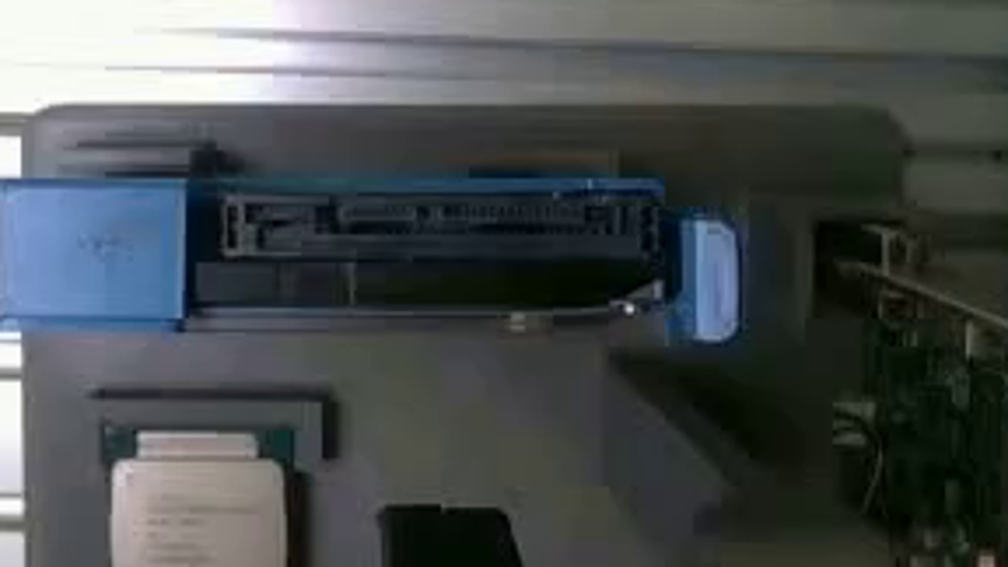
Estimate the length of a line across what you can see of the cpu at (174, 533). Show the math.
Physical span ≈ 4.3 cm
Opposite edges: (110, 533), (288, 533)
Apparent span = 288 - 110 = 178 px
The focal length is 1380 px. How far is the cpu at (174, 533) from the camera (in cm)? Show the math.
Depth = focal length * physical span / apparent span = 1380 * 4.3 / 178 = 33.3 cm
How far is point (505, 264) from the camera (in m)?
0.19
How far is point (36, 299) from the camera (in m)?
0.19
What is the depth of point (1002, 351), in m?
0.26
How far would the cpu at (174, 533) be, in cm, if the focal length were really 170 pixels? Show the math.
Depth = focal length * physical span / apparent span = 170 * 4.3 / 178 = 4.1 cm
